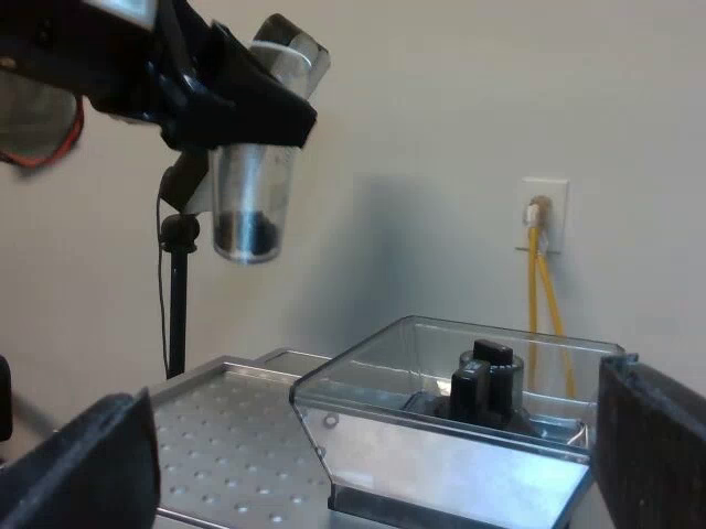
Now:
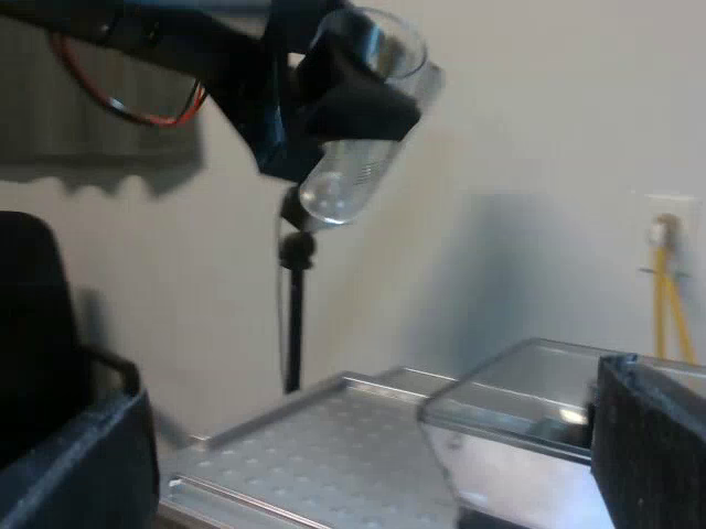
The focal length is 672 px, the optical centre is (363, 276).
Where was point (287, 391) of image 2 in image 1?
[168, 378]
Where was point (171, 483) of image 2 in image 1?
hidden
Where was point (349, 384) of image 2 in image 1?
[228, 368]
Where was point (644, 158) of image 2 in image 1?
[518, 142]
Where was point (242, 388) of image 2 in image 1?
[122, 378]
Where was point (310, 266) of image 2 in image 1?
[194, 249]
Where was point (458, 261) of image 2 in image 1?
[345, 243]
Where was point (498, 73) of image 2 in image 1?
[380, 54]
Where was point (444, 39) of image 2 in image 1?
[326, 18]
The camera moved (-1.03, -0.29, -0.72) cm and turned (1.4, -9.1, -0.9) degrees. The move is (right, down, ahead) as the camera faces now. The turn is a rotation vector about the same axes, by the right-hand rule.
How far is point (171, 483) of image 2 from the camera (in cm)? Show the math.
Same point in image 1: hidden, so can't triangulate
Depth by eye ≈ 34.6 cm
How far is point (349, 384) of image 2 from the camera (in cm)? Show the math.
Same point in image 1: (228, 368)
Lens distortion: small
Corrected for the turn = (228, 368) rotated by (-1.4, 9.1, 0.9) degrees = (335, 382)
Parallax in x = 335 − 349 = -14 px
Pixels from centre = 335 − 363 = -28 px
Depth = (focal length × move right − pixels from centre × move ahead) ÷ parallax = (672 × (-1.03) − (-28) × (-0.72)) ÷ (-14) = (-692.16 − 20.16) ÷ (-14) = -712.32 ÷ (-14) = 50.9 cm
